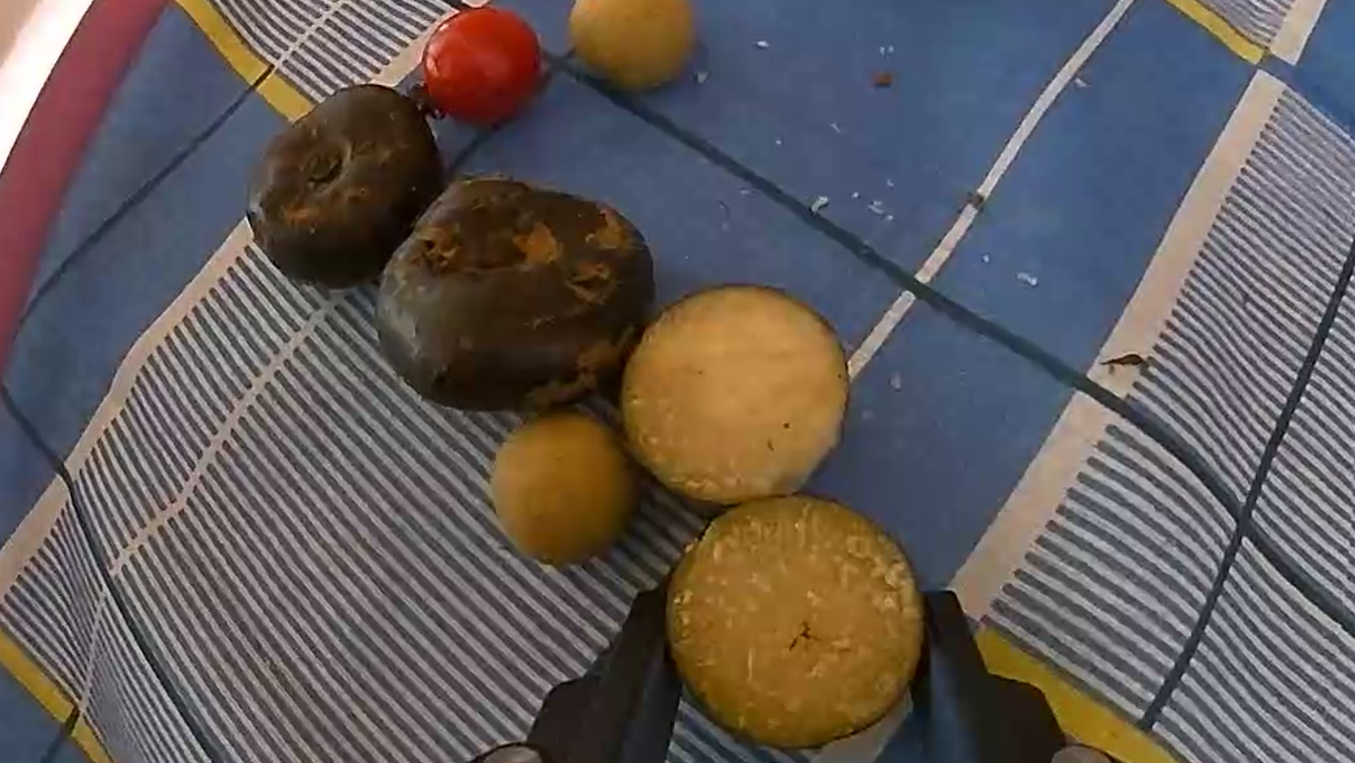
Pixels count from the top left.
<question>With pixel x growing to the right, is the x of the red tomato at (482, 63) minus the x of the paler slice at (734, 391) negative or positive?</question>
<answer>negative</answer>
<question>Scanning the photo from top to bottom, do you reach the red tomato at (482, 63) after the round yellow fruit slice at (798, 618)?</question>
<answer>no</answer>
<question>If pixel rows were numbered from the bottom of the photo upward, which of the round yellow fruit slice at (798, 618) or the paler slice at (734, 391) would sit on a higher-numbered row?</question>
<answer>the paler slice</answer>
<question>If this photo were mirrored top-to-bottom, would the red tomato at (482, 63) appear on the left or right of the round yellow fruit slice at (798, 618)?</question>
<answer>left</answer>
